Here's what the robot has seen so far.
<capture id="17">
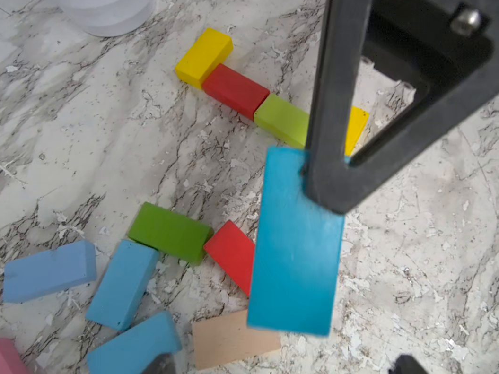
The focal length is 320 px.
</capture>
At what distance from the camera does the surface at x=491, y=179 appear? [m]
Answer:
0.267 metres.
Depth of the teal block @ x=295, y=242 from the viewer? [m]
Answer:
0.098 metres.
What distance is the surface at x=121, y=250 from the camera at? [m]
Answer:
0.257 metres.
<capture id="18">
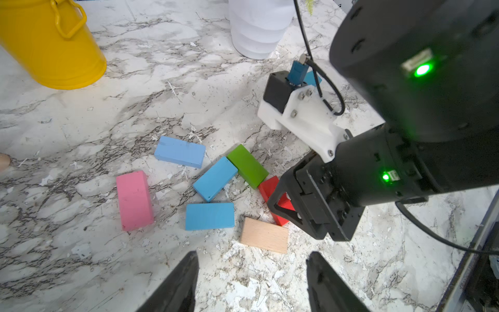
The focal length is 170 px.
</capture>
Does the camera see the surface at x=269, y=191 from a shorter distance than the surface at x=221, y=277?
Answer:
No.
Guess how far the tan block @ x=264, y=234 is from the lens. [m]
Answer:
0.220 metres.
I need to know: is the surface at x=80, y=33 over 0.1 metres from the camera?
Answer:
Yes.
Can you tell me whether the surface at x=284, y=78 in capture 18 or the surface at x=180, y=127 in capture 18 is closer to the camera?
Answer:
The surface at x=284, y=78 in capture 18.
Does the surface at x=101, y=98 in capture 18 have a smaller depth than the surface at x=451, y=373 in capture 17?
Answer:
No.
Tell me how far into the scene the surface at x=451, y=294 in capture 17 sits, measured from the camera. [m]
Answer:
0.235 metres.
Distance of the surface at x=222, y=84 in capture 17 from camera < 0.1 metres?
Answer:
No.
